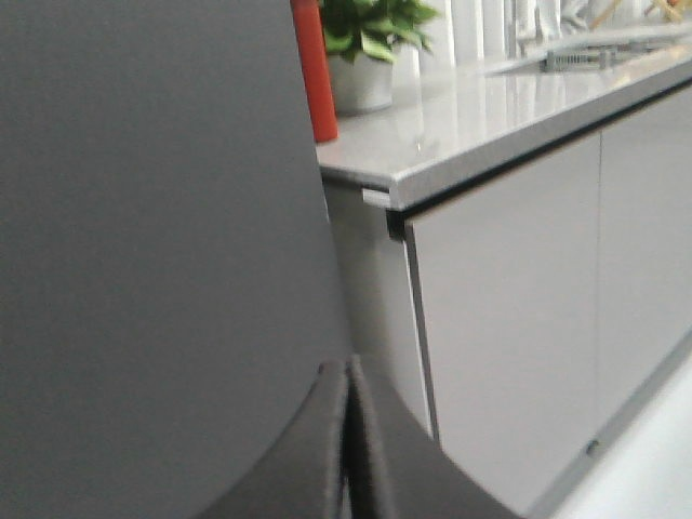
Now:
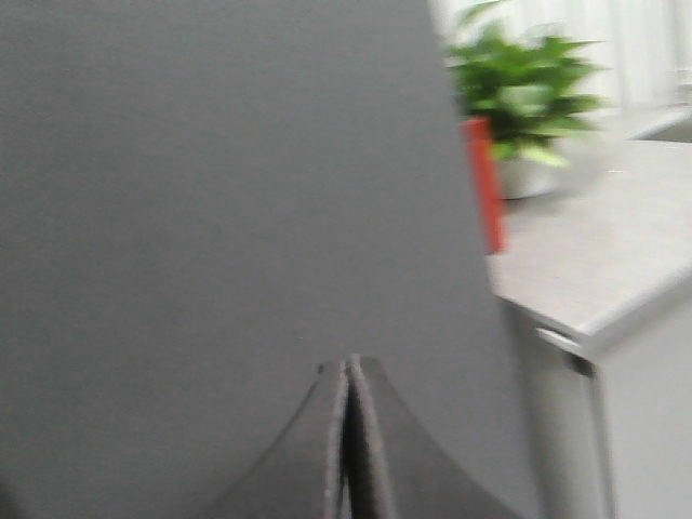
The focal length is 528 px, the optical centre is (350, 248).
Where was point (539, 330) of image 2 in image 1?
[360, 193]
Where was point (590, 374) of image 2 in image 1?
[403, 236]
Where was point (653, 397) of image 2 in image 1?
[466, 267]
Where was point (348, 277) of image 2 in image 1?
[107, 28]
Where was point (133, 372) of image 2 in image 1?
out of view
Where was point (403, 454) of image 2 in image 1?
on the gripper
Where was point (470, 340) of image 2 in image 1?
[272, 158]
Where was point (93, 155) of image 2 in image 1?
out of view
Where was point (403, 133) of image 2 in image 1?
out of view
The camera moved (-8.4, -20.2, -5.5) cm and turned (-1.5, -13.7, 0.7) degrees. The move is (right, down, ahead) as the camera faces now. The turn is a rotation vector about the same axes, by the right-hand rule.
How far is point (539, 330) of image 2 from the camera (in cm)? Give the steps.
Same point in image 1: (360, 193)
Lens distortion: small
Without the rotation = (360, 193) rotated by (1.5, 13.7, -0.7) degrees = (489, 176)
Parallax in y = 176 - 330 = -154 px
Pixels from centre = 176 - 248 = -72 px
Depth = (focal length * move down - pixels from centre * move ahead) / parallax = (528 * (-20.2) - (-72) * (-5.5)) / (-154) = (-10665.6 - 396) / (-154) = -11061.6 / (-154) = 71.8 cm
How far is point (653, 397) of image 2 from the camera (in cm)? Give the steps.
Same point in image 1: (466, 267)
Lens distortion: small
Without the rotation = (466, 267) rotated by (1.5, 13.7, -0.7) degrees = (609, 252)
Parallax in y = 252 - 397 = -145 px
Pixels from centre = 252 - 248 = 4 px
Depth = (focal length * move down - pixels from centre * move ahead) / parallax = (528 * (-20.2) - 4 * (-5.5)) / (-145) = (-10665.6 - (-22)) / (-145) = -10643.6 / (-145) = 73.4 cm
